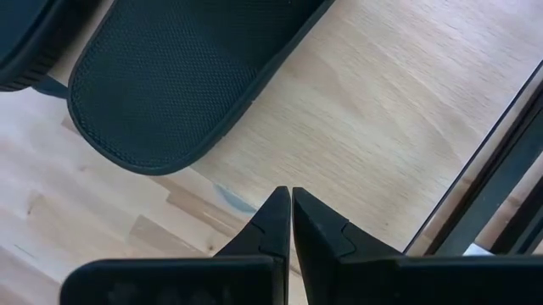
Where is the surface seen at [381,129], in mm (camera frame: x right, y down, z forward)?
(63, -13, 157)

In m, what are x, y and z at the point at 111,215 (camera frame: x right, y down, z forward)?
(-0.190, 0.076, 0.332)

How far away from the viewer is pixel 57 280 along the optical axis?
346mm

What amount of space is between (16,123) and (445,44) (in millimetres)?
443

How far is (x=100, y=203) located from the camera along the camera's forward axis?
1.089 feet

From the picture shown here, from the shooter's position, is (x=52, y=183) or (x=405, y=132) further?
(x=52, y=183)

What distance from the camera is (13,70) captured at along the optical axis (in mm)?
149

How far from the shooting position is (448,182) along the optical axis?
15.6cm

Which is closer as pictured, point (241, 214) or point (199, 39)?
point (199, 39)

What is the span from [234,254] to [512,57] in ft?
0.588

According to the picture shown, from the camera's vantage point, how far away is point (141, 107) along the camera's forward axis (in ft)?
0.461

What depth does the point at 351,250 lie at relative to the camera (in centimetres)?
6.1

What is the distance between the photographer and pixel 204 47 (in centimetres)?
13.9

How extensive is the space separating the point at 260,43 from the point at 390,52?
7.4 cm

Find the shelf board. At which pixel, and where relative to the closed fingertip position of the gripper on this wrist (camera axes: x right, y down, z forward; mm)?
(365, 127), offset (44, -32, 49)

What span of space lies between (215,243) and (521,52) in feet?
1.008

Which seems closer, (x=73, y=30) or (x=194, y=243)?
(x=73, y=30)

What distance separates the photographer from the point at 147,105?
5.53 inches
